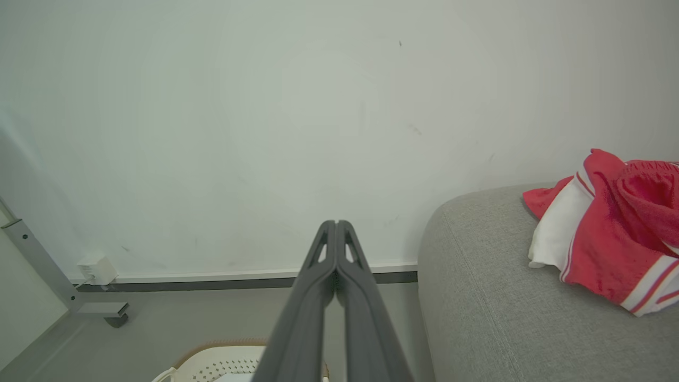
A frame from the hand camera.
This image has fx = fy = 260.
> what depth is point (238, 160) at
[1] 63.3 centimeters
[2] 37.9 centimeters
1
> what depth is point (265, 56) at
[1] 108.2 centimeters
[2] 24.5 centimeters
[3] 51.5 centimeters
3
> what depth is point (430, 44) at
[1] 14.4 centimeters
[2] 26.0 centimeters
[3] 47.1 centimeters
3
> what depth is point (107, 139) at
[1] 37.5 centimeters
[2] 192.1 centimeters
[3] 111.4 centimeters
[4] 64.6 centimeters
4
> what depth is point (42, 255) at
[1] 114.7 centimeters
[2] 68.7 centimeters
2
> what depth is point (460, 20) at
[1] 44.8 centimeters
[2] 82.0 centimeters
1
